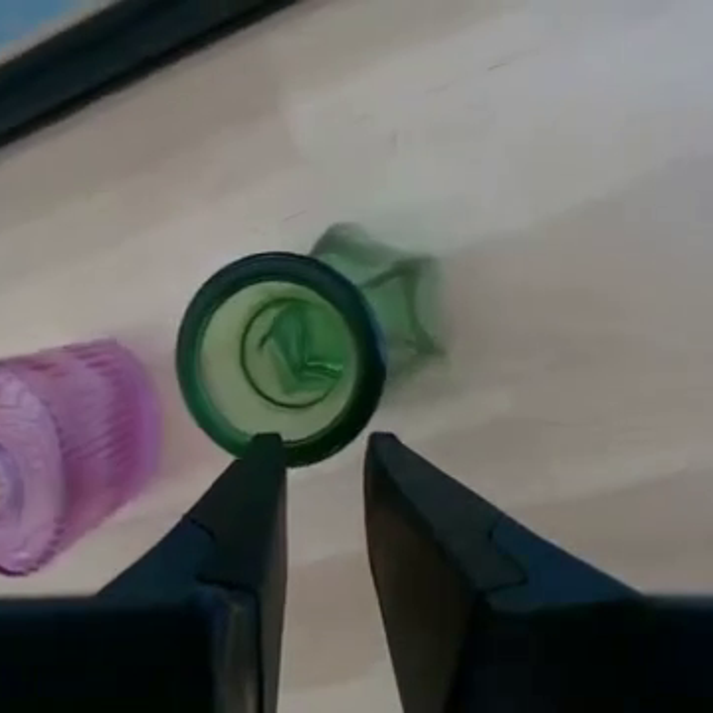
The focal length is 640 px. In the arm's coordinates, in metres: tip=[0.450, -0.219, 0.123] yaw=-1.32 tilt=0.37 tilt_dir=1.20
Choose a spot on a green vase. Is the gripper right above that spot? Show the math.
Green vase: at (304, 327)
Going straight down, the gripper lands at: (408, 357)
Offset right in the image ≈ -0.008 m
Offset up in the image ≈ 0.023 m
Image right, in the arm's axes = (cos(yaw), sin(yaw)) = (cos(-1.32), sin(-1.32)) = (0.248, -0.969)
Image up, in the arm's axes = (-sin(yaw), cos(yaw)) = (0.969, 0.248)
Move = offset right * image right + offset up * image up = -0.008 * (0.248, -0.969) + 0.023 * (0.969, 0.248) = (0.020, 0.013) m
New position = tip + move = (0.450, -0.219) + (0.020, 0.013) = (0.470, -0.206) m
Distance to move = sqrt(0.020^2 + 0.013^2) = 0.024 m
Lined up (within 0.02 m)? 0.024 >= 0.02, so no
